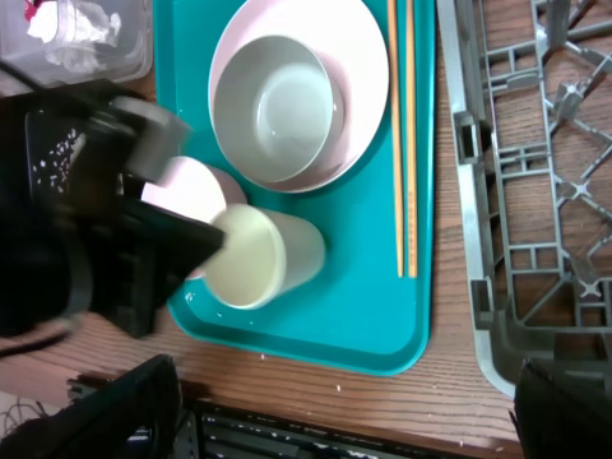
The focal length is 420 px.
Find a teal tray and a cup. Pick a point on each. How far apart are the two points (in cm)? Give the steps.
Teal tray: pixel (347, 323), depth: about 38.5 cm
Cup: pixel (268, 259), depth: about 30.2 cm
Offset across the image: about 8.7 cm
Depth offset = 38.5 - 30.2 = 8.3 cm
Straight-line distance = sqrt(offset across the image^2 + depth offset^2) = sqrt(8.7^2 + 8.3^2) = 12.0 cm
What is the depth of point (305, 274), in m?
0.344
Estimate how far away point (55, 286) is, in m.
0.202
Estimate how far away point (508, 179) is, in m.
0.310
